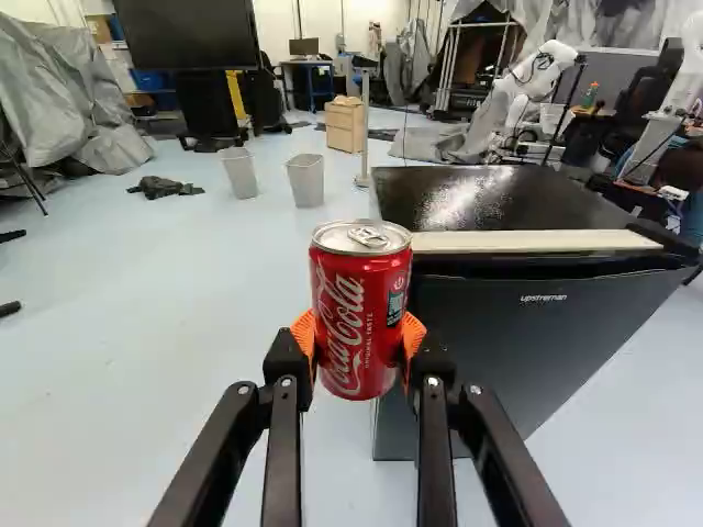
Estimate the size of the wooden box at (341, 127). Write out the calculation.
Actual span ≈ 52.3 cm
Edge pixels: (326, 127), (363, 127)
Span in the image = 363 - 326 = 37 px
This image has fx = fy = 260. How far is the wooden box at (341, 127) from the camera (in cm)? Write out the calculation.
Distance from the camera = focal length · actual span / span in the image = 260 · 52.3 / 37 = 367.5 cm
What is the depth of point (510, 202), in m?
0.514
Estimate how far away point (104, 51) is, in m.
3.464
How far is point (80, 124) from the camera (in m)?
2.658
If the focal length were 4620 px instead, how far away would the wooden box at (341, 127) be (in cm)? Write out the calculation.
Distance from the camera = focal length · actual span / span in the image = 4620 · 52.3 / 37 = 6530.4 cm
